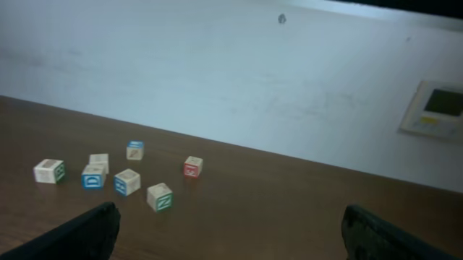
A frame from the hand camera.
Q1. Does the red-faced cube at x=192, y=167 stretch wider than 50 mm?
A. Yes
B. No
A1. B. No

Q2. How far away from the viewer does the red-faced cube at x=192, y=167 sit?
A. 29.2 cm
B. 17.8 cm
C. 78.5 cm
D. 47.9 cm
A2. D. 47.9 cm

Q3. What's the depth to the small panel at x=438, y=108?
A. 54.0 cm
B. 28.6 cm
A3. A. 54.0 cm

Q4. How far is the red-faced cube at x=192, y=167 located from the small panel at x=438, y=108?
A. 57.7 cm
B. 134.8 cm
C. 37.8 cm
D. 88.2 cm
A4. A. 57.7 cm

